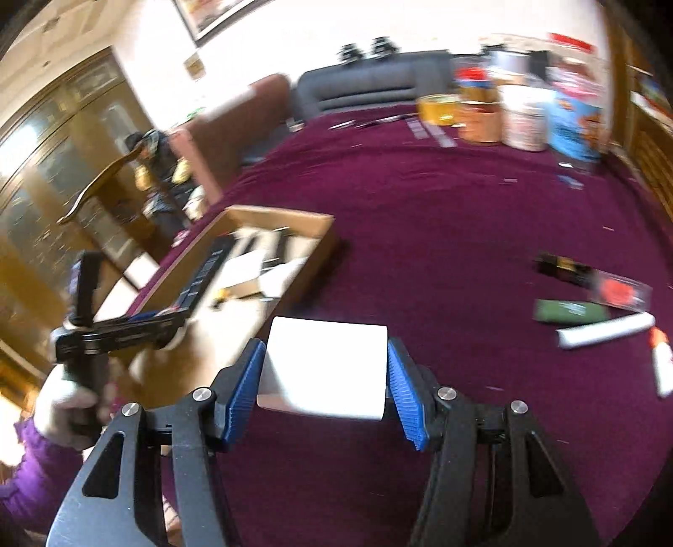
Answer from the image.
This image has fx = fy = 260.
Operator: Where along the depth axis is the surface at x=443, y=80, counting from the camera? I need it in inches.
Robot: 36.9
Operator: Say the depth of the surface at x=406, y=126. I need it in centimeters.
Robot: 46.1
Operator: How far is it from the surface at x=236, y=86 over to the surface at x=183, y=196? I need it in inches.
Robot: 42.1
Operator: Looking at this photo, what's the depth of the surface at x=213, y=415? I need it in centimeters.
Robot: 6.8
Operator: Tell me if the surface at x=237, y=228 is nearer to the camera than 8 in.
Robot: no
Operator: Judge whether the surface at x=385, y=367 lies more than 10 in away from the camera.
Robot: no
